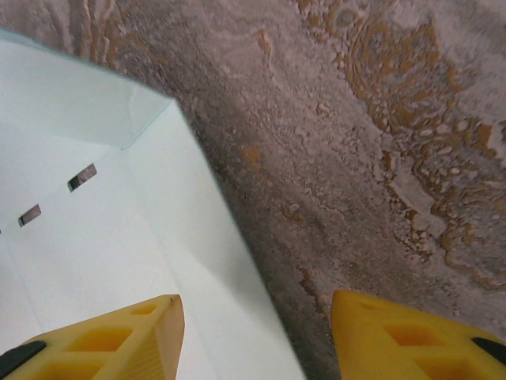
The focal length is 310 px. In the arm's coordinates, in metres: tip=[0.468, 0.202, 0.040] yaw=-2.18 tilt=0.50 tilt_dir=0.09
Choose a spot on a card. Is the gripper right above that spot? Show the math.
Card: pixel (103, 238)
Where the gripper would land: (276, 282)
Gap right in the image ~ -0.082 m
Gap up in the image ~ 0.011 m
Image right, in the arm's axes = (cos(yaw), sin(yaw)) = (cos(-2.18), sin(-2.18)) = (-0.572, -0.820)
Image up, in the arm's axes = (-sin(yaw), cos(yaw)) = (0.820, -0.572)
Move = gap right * image right + gap up * image up = -0.082 * (-0.572, -0.820) + 0.011 * (0.820, -0.572) = (0.056, 0.061) m
New position = tip + move = (0.468, 0.202) + (0.056, 0.061) = (0.524, 0.263) m
Distance to move = sqrt(0.056**2 + 0.061**2) = 0.083 m
Lined up (within 0.02 m)? 0.083 >= 0.02, so no
